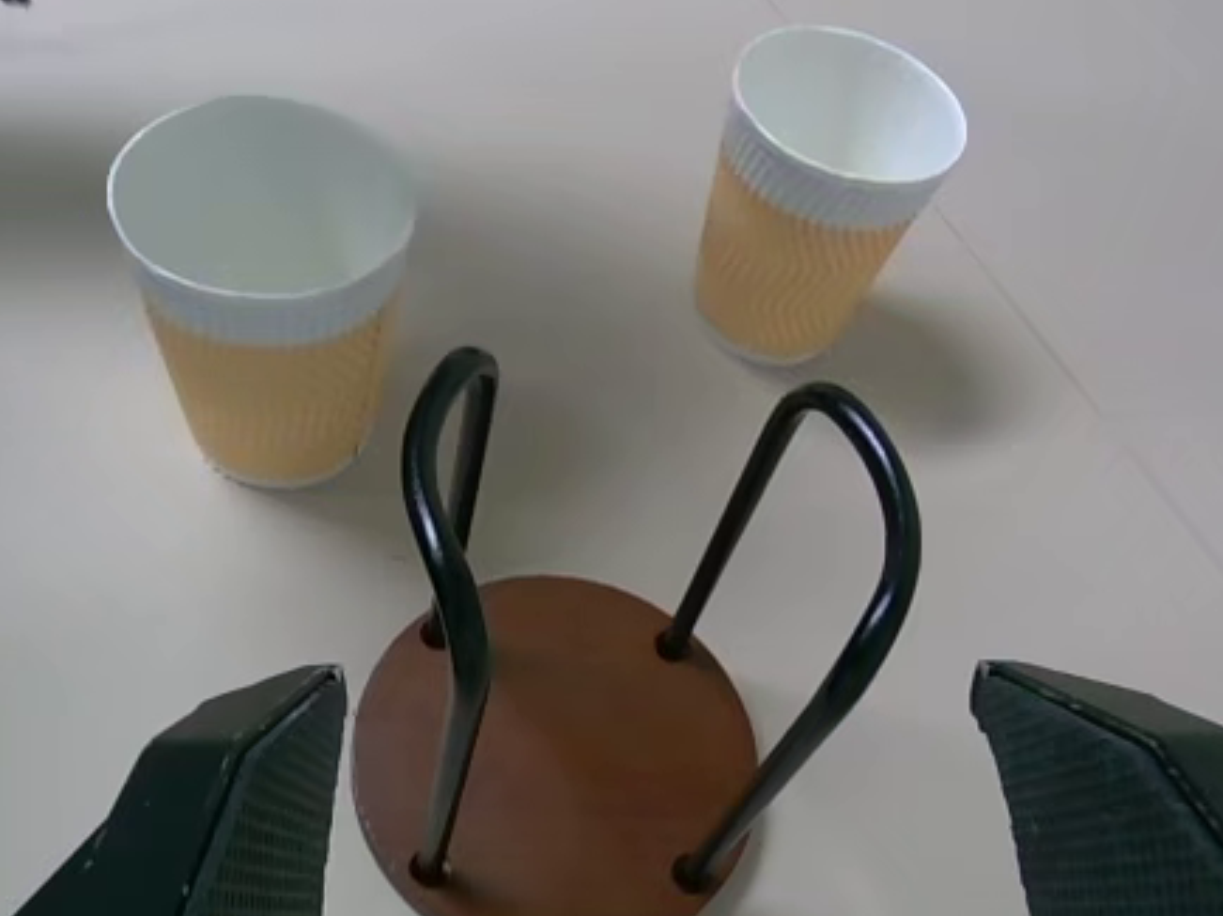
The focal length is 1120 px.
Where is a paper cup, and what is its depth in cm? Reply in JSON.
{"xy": [260, 212], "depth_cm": 30.1}
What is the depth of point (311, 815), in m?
0.095
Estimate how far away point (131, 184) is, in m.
0.269
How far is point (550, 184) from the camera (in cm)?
41.3
